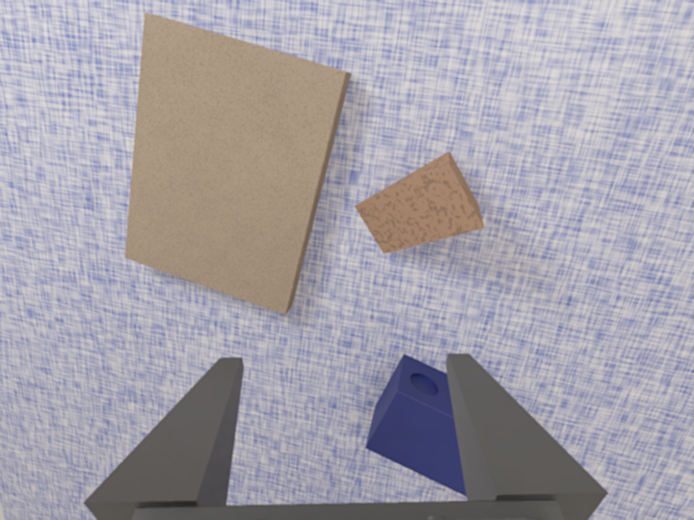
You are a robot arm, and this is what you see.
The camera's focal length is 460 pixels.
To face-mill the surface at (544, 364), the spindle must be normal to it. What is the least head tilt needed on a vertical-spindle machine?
0 degrees.
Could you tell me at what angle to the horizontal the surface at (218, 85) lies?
0 degrees.
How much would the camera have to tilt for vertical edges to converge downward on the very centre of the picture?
24 degrees.
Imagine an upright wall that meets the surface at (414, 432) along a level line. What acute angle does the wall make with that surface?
90 degrees.
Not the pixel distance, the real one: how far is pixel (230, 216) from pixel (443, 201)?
0.197 m.
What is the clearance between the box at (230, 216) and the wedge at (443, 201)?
0.032 m.
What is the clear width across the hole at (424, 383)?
0.029 m.
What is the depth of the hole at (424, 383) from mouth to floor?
0.004 m.
